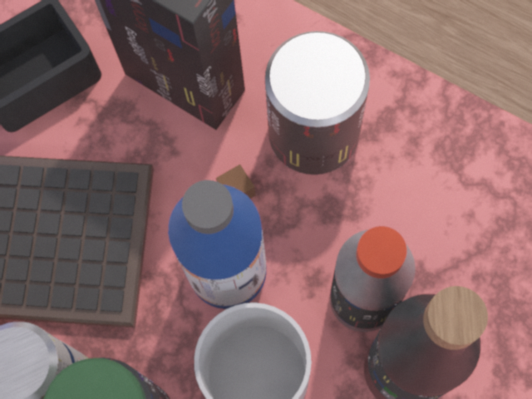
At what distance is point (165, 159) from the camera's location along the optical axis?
2.387 ft

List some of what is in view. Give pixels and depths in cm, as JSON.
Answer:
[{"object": "bottle", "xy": [371, 278], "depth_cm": 55.9}]

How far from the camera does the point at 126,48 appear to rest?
2.254 ft

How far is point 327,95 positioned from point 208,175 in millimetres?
145

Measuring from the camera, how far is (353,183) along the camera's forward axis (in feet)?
2.351

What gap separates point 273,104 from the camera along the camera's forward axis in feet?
2.047

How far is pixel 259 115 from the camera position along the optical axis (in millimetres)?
737

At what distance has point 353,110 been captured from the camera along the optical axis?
62.0cm

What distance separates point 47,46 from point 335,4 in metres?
0.857

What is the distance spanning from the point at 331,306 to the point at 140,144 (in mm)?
204

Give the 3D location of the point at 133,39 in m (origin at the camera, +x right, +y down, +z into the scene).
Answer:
(-0.098, -0.118, 0.659)

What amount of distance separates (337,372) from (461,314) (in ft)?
0.777

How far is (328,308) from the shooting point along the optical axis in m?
0.687

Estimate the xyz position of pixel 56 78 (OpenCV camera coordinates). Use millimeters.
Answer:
(-166, -96, 706)

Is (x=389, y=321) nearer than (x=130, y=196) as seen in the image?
Yes

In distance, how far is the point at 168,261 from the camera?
0.702 meters

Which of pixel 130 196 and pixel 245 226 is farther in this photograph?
pixel 130 196

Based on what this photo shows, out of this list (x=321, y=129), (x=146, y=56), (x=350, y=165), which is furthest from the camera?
(x=350, y=165)
